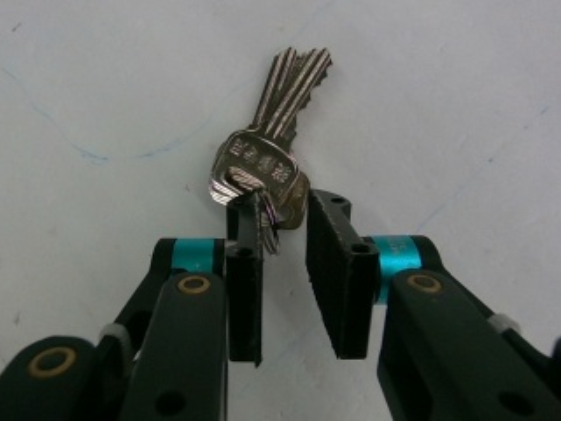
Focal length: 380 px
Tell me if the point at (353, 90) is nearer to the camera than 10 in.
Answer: Yep.
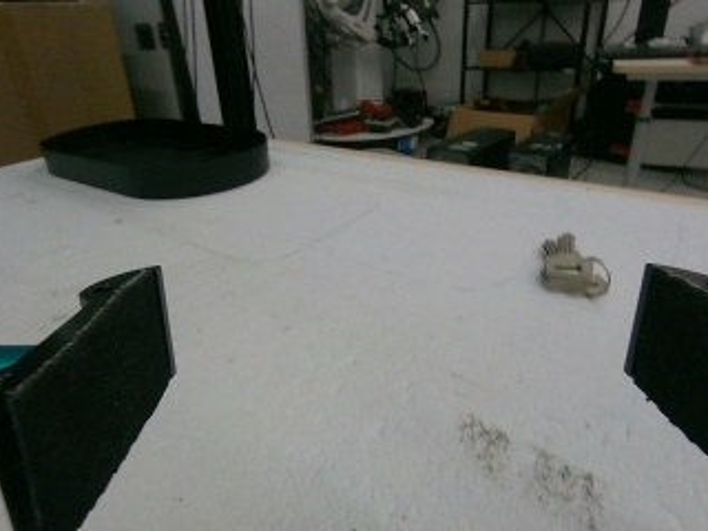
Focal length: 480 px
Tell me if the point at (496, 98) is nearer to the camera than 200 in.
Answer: Yep.
